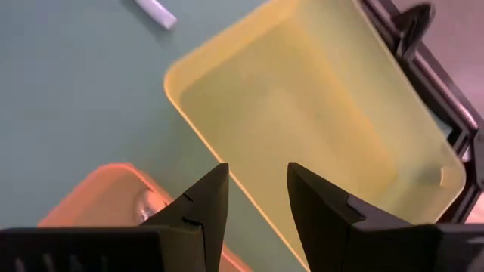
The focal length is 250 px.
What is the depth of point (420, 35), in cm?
27.7
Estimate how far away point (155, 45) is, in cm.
23.7
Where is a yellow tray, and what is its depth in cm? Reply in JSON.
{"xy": [291, 93], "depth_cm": 26.9}
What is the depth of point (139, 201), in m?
0.224
